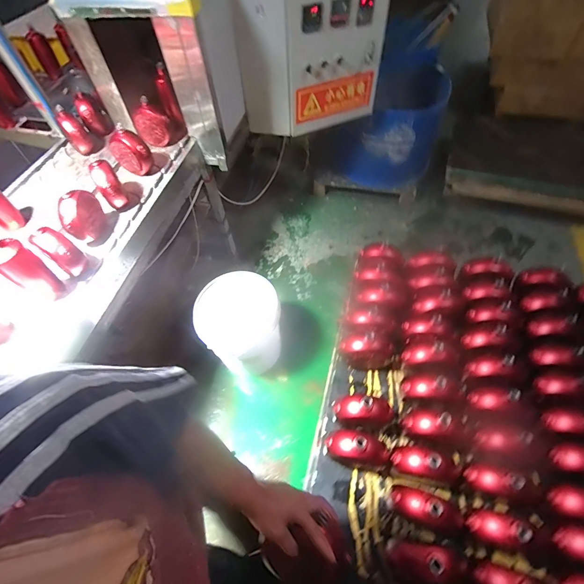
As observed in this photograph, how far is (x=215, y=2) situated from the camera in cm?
102.3

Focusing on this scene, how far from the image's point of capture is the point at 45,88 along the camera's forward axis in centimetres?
151.7

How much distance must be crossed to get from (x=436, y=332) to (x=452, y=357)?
0.091 metres

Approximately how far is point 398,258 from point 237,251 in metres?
0.984

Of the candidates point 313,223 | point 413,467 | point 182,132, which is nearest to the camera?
point 413,467

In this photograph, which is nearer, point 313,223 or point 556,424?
point 556,424

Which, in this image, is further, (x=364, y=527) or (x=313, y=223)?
(x=313, y=223)

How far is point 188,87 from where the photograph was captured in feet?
3.900

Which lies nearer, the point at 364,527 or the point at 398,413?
the point at 364,527

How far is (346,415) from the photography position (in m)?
0.765

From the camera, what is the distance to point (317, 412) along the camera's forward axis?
129.8 cm

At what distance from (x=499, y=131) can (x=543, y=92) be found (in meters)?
0.717

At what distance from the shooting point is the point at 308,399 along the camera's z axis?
4.341 ft

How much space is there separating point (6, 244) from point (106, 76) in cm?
71.7

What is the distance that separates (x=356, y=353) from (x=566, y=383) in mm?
480

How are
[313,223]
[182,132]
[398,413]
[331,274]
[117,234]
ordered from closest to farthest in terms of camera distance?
[398,413]
[117,234]
[182,132]
[331,274]
[313,223]

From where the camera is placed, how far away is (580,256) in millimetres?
1725

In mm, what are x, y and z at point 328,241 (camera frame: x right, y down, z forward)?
(209, -286, 1857)

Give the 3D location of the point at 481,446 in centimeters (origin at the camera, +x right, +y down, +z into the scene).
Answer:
(41.9, 34.1, 72.1)

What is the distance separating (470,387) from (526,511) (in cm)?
27.6

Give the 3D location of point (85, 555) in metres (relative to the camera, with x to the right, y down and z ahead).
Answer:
(-0.104, 0.133, 0.165)

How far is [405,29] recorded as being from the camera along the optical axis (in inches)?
73.56

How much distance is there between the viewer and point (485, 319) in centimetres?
87.0
